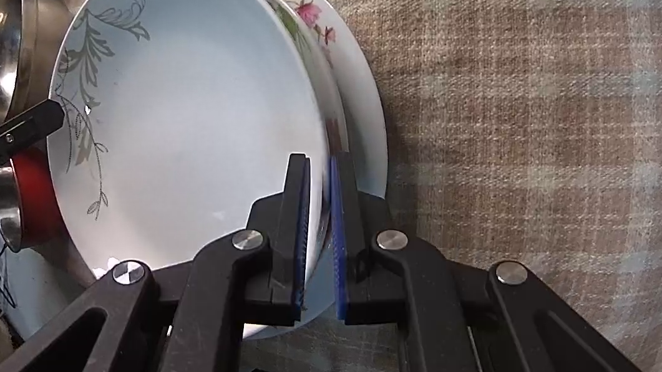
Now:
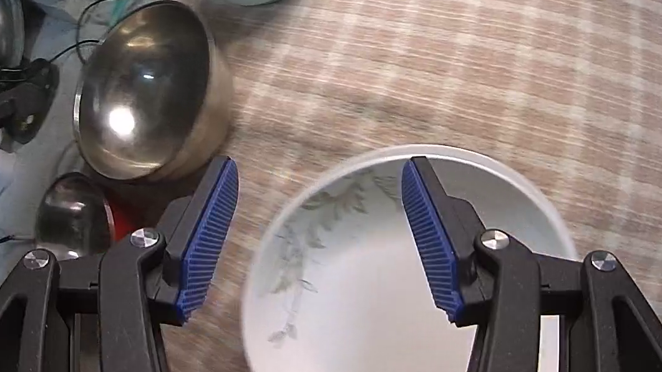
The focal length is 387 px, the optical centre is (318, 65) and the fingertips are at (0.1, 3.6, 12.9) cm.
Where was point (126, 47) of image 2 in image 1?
out of view
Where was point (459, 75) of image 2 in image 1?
out of view
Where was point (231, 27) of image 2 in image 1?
out of view
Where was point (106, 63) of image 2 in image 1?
out of view
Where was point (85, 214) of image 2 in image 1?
[15, 173]
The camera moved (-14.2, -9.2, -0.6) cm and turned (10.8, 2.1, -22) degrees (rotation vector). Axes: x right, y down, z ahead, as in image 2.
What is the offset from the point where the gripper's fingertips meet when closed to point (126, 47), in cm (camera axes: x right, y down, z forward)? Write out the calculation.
Same point in image 1: out of view, so can't triangulate
Depth by eye ≈ 30.1 cm
Right of the camera ≈ -16.4 cm
Down from the camera ≈ -1.6 cm
From the fingertips = (right, down, depth) - fingertips = (-16.4, -1.6, 30.1) - (0.1, 3.6, 12.9) = (-16.5, -5.2, 17.2) cm
Between the fingers? no
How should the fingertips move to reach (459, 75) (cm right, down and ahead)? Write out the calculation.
Same point in image 1: out of view, so can't triangulate
Depth by eye ≈ 26.7 cm
Right of the camera ≈ 10.2 cm
Down from the camera ≈ 0.8 cm
From the fingertips = (right, down, depth) - fingertips = (10.2, 0.8, 26.7) - (0.1, 3.6, 12.9) = (10.1, -2.8, 13.8) cm
Between the fingers? no
